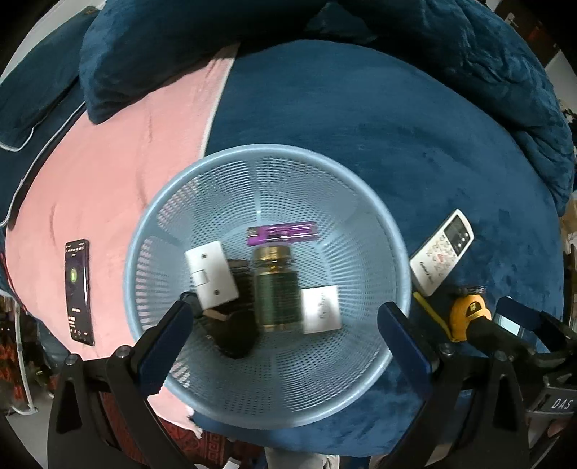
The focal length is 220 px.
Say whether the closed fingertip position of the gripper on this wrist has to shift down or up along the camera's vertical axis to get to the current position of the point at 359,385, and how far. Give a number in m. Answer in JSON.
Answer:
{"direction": "down", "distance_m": 0.083}

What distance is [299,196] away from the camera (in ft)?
0.796

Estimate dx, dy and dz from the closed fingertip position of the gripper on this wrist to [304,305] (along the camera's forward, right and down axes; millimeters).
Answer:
(76, 16, 28)

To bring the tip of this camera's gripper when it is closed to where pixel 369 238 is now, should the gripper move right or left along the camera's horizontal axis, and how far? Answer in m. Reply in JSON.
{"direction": "right", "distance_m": 0.078}

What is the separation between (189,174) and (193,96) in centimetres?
23.2

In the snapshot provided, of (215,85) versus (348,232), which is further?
(215,85)

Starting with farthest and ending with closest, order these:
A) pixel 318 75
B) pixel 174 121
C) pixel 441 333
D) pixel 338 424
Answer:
pixel 318 75
pixel 174 121
pixel 441 333
pixel 338 424

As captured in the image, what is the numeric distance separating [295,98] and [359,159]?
151mm

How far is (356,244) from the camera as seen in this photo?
0.737 feet

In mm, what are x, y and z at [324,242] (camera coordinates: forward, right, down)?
(249, 41, 2)

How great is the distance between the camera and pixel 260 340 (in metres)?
0.220

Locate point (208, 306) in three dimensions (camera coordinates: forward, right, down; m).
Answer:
(0.202, -0.078, 0.065)

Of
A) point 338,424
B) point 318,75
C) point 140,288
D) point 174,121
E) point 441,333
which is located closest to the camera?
point 140,288

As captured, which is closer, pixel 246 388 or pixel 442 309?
pixel 246 388

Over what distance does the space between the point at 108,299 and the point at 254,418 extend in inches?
9.14

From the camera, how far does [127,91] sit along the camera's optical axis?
0.269m

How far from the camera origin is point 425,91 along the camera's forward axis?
340 millimetres

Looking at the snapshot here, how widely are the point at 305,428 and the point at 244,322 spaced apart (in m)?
0.153

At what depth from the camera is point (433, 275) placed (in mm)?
232

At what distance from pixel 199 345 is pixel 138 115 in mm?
395

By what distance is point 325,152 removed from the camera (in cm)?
28.1

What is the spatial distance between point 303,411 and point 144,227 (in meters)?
0.214

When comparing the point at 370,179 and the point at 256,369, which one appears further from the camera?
the point at 370,179

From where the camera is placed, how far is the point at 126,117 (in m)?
0.291

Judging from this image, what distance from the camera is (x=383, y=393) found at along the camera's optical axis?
20.3 centimetres

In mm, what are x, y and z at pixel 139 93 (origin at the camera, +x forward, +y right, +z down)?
(295, -296, -295)

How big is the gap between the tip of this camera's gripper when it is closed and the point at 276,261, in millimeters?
80
